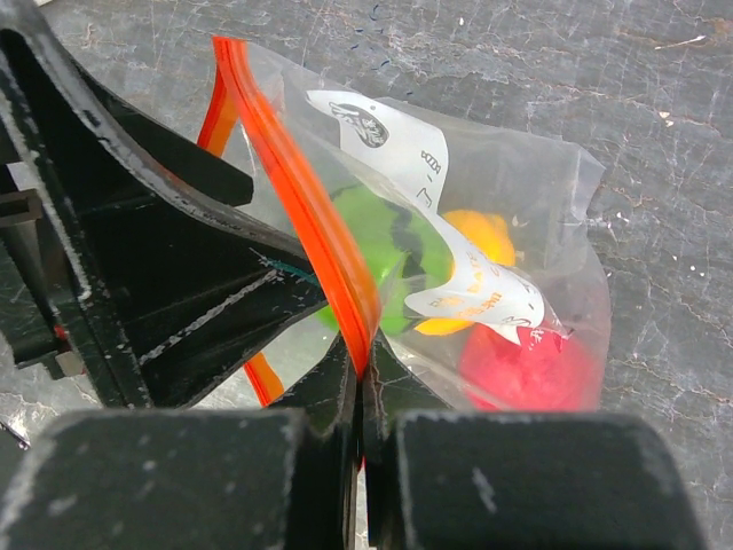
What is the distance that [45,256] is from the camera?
100mm

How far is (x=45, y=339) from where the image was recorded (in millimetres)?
121

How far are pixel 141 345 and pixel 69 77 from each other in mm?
64

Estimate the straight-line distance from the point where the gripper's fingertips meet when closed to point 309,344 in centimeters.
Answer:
19.5

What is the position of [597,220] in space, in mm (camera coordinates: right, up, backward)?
(165, 40, -317)

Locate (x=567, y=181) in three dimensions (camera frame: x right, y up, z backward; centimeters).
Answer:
(14.5, 6.8, -32.1)

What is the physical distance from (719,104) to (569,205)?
12.4cm

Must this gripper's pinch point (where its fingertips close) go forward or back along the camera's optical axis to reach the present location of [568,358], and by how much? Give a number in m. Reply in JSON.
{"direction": "forward", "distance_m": 0.159}

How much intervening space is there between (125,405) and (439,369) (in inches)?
8.79

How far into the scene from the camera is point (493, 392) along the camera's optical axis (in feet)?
0.995

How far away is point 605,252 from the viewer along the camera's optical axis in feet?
1.033

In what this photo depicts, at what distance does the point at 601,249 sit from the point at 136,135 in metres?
0.296

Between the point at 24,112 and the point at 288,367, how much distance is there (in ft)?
0.928

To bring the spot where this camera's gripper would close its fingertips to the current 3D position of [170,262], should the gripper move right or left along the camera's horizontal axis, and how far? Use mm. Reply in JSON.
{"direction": "left", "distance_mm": 47}

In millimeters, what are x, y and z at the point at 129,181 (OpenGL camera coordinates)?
(-50, 20, -93)

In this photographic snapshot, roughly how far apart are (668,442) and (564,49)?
288mm

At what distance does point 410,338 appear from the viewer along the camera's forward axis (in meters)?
0.302

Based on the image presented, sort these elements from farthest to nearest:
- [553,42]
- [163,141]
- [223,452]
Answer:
1. [553,42]
2. [163,141]
3. [223,452]

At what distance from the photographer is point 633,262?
312 mm

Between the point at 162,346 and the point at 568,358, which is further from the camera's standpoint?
the point at 568,358

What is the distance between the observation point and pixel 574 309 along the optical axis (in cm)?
31.3

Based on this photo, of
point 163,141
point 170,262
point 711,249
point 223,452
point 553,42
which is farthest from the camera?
point 553,42

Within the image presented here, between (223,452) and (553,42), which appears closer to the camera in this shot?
(223,452)

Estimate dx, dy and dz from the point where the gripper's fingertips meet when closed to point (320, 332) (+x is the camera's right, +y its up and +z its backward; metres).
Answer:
(-0.033, -0.026, -0.188)

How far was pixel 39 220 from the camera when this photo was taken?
11.1cm

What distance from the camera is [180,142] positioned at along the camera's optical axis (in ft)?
0.622

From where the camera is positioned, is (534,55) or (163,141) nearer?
(163,141)
